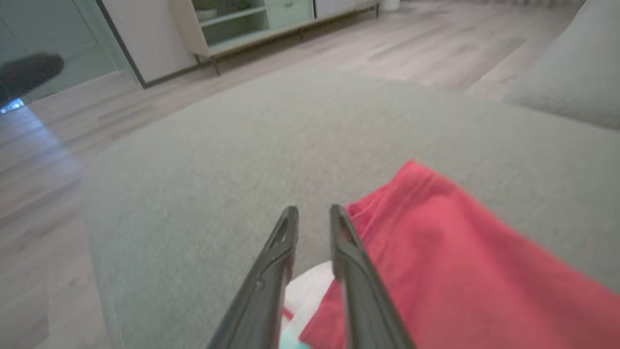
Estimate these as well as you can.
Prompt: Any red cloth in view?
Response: yes

